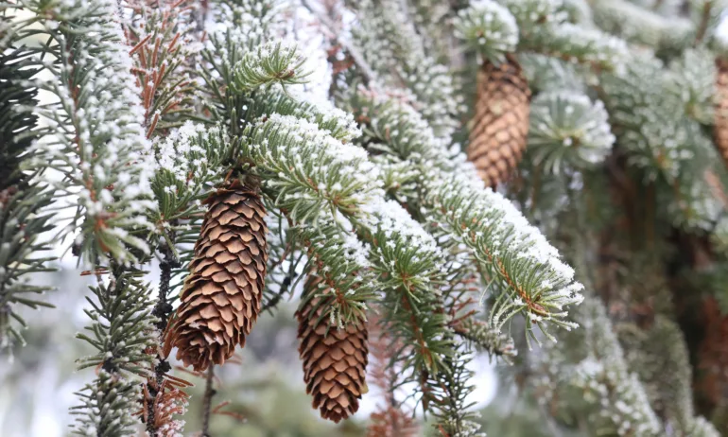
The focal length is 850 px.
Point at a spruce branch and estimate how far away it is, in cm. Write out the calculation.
Pixel: (477, 218)
Edge pixels: (366, 94), (572, 326)
Span in the image = √((572 − 366)² + (326 − 94)²) = 310 px
True span ≈ 17.8 cm
Depth = focal length × true span ÷ span in the image = 850 × 17.8 ÷ 310 = 48.8 cm
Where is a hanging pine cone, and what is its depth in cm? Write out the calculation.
Pixel: (222, 279)
Edge pixels: (198, 370), (245, 186)
Span in the image = √((245 − 198)² + (370 − 186)²) = 190 px
True span ≈ 9.8 cm
Depth = focal length × true span ÷ span in the image = 850 × 9.8 ÷ 190 = 43.8 cm
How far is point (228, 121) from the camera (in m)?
0.475
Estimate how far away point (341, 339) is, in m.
0.478
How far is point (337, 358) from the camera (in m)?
0.471
